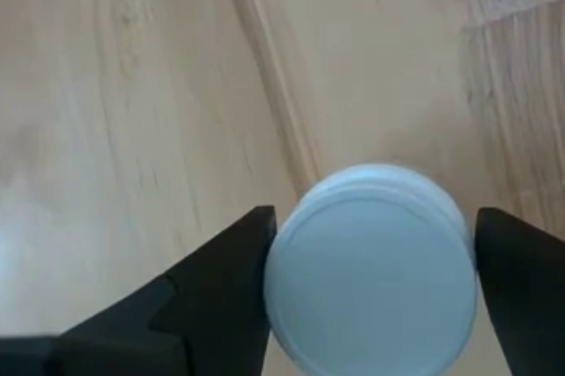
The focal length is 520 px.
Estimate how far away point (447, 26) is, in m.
0.160
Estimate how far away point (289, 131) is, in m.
0.165
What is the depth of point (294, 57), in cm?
16.6
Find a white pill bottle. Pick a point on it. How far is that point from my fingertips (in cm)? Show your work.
Where the fingertips would meet: at (379, 230), depth: about 11.0 cm
White pill bottle: at (370, 279), depth: about 8.4 cm
Ahead = object depth - fingertip depth = 8.4 - 11.0 = -2.6 cm
Right of the fingertips: about -0.4 cm
Down from the fingertips: about 0.4 cm
Total distance = sqrt(ahead^2 + right^2 + down^2) = sqrt((-2.6)^2 + (-0.4)^2 + 0.4^2) = 2.7 cm
